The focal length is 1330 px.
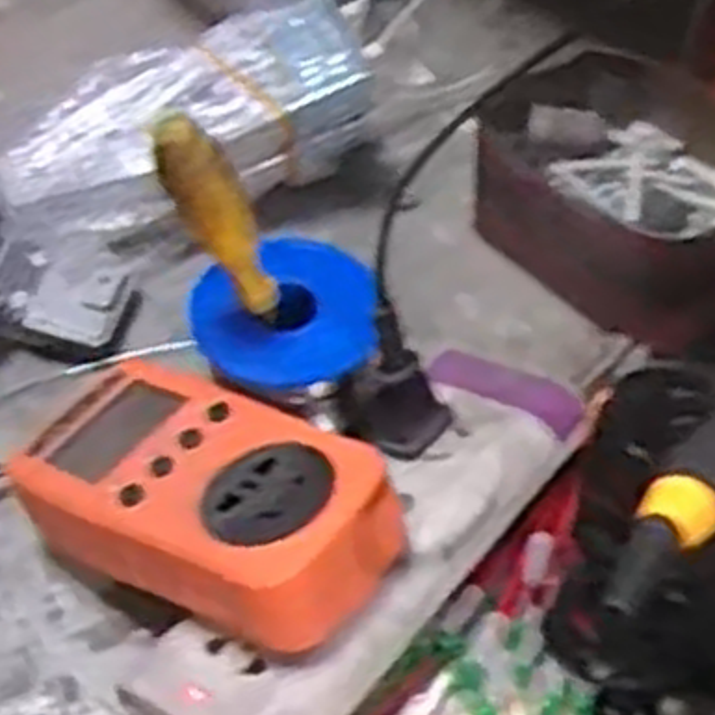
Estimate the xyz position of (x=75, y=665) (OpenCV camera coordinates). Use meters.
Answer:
(-0.091, 0.099, 0.427)

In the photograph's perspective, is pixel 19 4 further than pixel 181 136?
Yes

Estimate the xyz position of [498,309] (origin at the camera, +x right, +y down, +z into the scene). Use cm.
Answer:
(5.6, -1.9, 53.5)

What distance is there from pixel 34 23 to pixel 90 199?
0.586 feet

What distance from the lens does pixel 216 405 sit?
42.5 centimetres

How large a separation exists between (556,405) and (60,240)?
8.05 inches

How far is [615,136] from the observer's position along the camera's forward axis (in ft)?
1.790

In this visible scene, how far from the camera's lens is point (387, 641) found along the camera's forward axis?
0.396m

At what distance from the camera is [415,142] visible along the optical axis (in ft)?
1.953

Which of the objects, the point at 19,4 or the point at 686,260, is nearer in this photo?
the point at 686,260

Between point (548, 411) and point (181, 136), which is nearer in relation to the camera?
point (181, 136)

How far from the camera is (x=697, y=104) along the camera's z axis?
539mm

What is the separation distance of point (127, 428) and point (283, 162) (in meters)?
0.164

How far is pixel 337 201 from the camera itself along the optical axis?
0.572 metres

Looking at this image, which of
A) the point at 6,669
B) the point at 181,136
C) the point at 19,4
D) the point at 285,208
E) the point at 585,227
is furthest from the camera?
the point at 19,4

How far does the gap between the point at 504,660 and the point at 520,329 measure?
0.509ft

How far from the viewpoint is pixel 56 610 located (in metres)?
0.440

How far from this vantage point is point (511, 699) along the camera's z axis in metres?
0.414

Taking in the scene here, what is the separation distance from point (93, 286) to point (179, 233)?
4.9 cm

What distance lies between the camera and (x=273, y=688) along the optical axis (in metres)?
0.380

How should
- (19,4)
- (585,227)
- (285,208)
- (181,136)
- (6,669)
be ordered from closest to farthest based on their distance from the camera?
(181,136) < (6,669) < (585,227) < (285,208) < (19,4)

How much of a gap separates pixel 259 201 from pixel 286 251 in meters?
0.111

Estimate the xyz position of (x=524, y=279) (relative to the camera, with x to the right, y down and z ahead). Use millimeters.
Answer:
(67, -31, 539)
